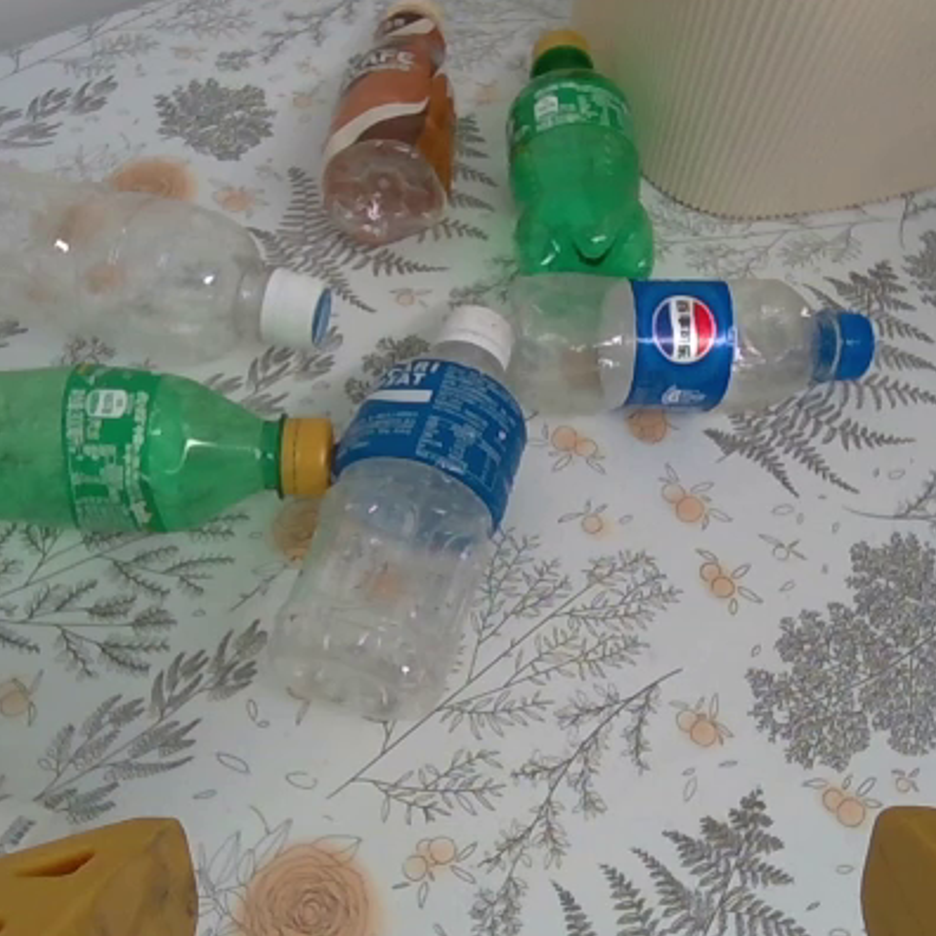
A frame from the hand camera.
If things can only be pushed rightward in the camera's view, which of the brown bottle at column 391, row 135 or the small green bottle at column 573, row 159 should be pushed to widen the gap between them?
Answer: The small green bottle.
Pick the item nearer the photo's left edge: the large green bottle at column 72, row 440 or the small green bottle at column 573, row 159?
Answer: The large green bottle.
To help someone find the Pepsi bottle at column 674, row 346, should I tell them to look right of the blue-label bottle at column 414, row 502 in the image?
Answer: Yes.
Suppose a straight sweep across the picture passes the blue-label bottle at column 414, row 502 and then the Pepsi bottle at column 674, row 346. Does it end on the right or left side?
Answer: Right.
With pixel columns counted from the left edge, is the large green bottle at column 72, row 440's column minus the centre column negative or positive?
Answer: Negative.
